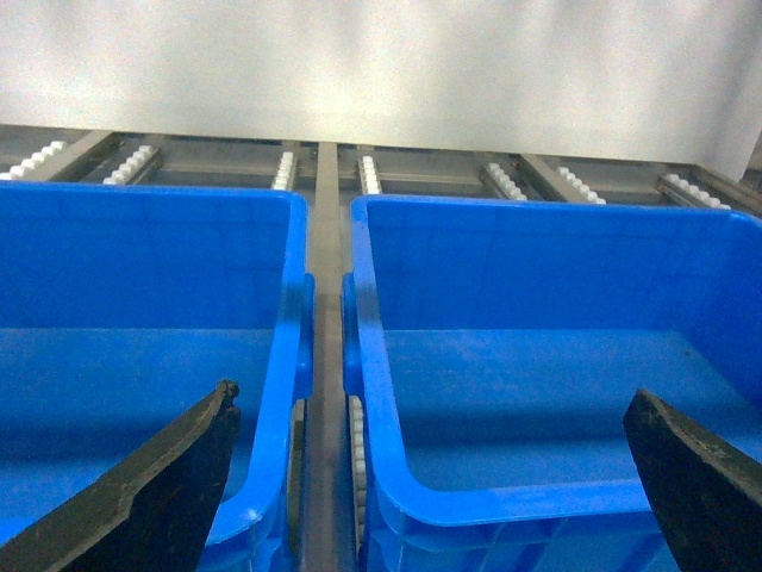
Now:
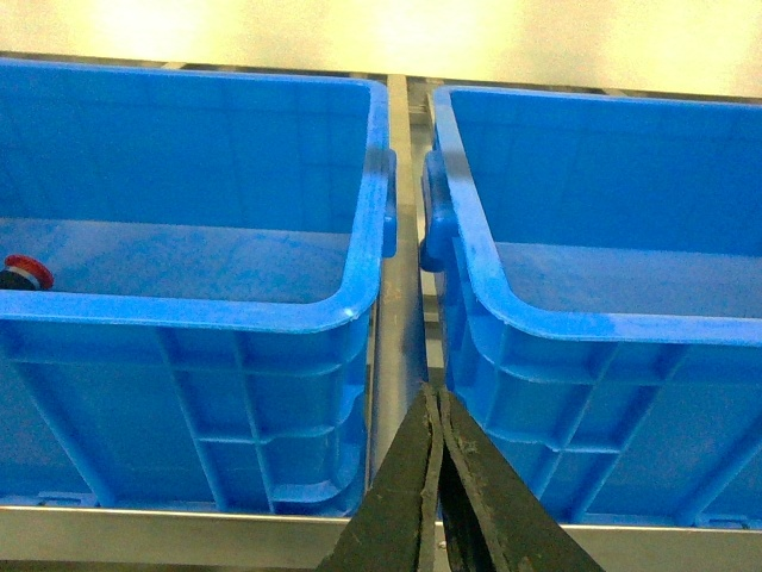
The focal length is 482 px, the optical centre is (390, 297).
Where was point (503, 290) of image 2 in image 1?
[401, 468]
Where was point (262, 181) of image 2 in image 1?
[186, 285]
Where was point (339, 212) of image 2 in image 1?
[267, 309]
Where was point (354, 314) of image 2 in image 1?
[258, 515]
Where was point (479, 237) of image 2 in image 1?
[382, 401]
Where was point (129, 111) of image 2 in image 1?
[42, 225]
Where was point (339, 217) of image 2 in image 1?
[267, 314]
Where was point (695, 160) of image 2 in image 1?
[594, 253]
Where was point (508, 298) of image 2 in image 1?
[405, 480]
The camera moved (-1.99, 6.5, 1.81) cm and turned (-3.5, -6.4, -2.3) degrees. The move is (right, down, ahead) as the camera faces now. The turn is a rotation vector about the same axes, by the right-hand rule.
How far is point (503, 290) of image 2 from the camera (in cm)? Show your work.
Same point in image 1: (401, 468)
Lens distortion: small
Without the rotation = (401, 468) rotated by (3.5, 6.4, 2.3) degrees = (448, 438)
Disparity in y = 438 - 290 = 148 px
Pixels from centre = 438 - 297 = 141 px
Depth = (focal length · move down - pixels from centre · move ahead) / disparity = (482 · 6.5 - 141 · 1.81) / 148 = (3133 - 255.21) / 148 = 2877.79 / 148 = 19.4 cm
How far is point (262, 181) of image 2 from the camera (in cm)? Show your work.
Same point in image 1: (186, 285)
Lens distortion: small
Without the rotation = (186, 285) rotated by (3.5, 6.4, 2.3) degrees = (247, 250)
Disparity in y = 250 - 181 = 69 px
Pixels from centre = 250 - 297 = -47 px
Depth = (focal length · move down - pixels from centre · move ahead) / disparity = (482 · 6.5 - (-47) · 1.81) / 69 = (3133 - (-85.07)) / 69 = 3218.07 / 69 = 46.6 cm
